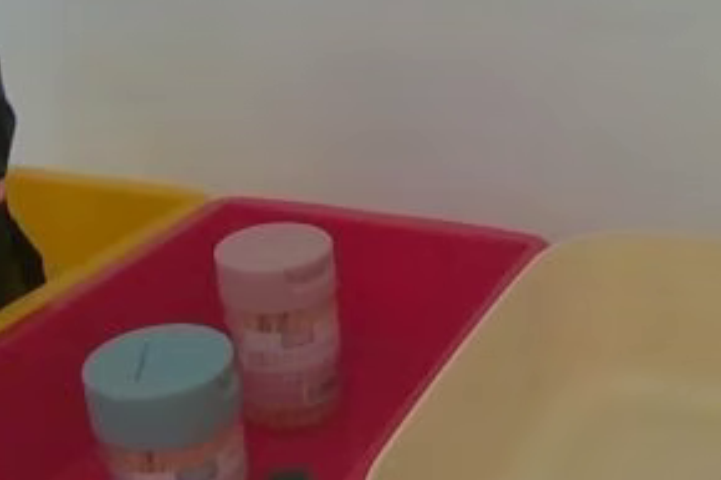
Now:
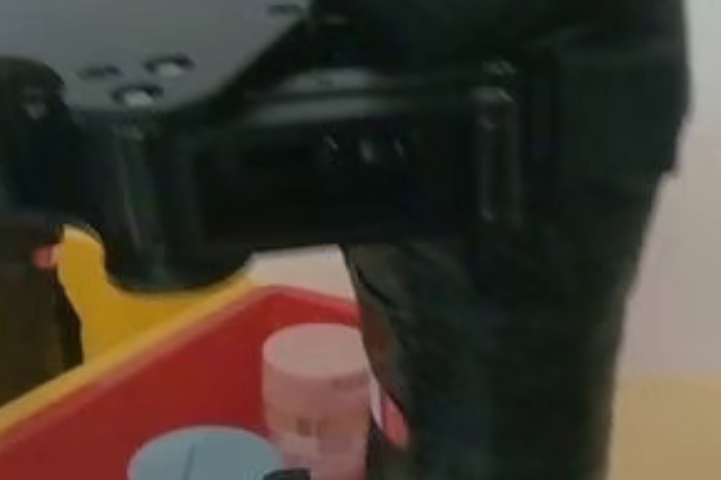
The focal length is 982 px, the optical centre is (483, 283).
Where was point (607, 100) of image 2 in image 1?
moved
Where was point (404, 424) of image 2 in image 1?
moved
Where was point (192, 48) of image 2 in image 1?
moved
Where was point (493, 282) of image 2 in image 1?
moved
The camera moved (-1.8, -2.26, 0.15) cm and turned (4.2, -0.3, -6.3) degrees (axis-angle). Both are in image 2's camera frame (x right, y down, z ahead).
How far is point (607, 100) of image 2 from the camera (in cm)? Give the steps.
Same point in image 1: it moved, so can't triangulate
Depth by eye ≈ 12.6 cm
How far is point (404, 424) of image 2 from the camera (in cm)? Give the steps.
Same point in image 1: it moved, so can't triangulate
Depth by eye ≈ 16.4 cm
